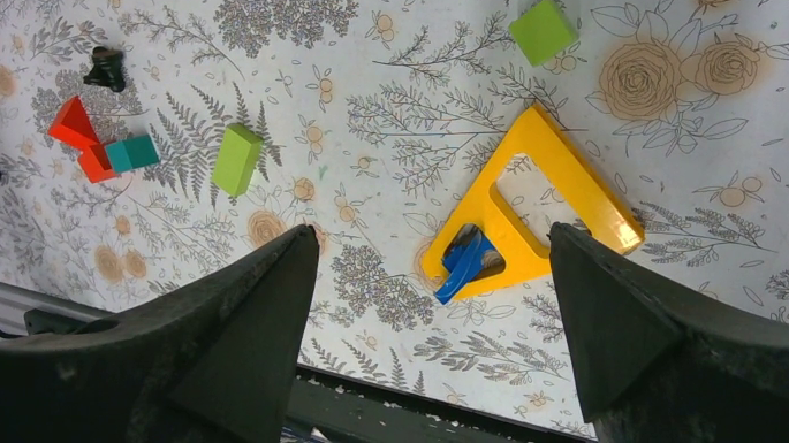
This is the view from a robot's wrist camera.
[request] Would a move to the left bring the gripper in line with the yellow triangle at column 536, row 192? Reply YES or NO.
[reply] NO
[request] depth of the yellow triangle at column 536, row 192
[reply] Approximately 299 mm.
